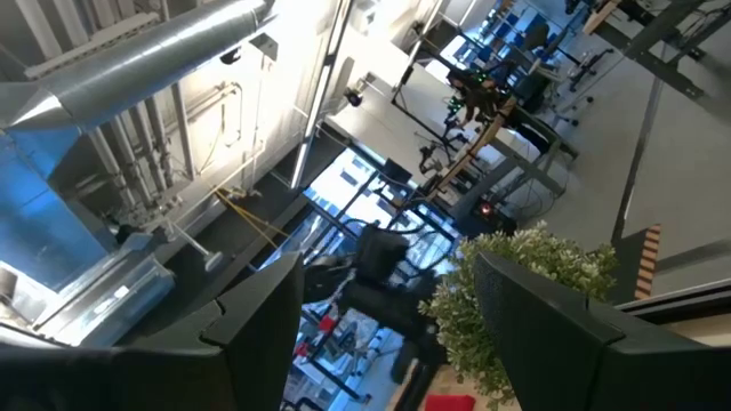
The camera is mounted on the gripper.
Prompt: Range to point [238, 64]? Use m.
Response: 3.38 m

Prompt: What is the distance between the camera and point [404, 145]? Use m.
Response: 4.37 m

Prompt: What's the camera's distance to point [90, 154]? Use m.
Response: 2.84 m

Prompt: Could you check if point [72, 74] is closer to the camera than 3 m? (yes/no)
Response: yes

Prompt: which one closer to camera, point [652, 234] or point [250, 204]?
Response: point [652, 234]

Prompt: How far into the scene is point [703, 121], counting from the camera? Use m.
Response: 2.00 m

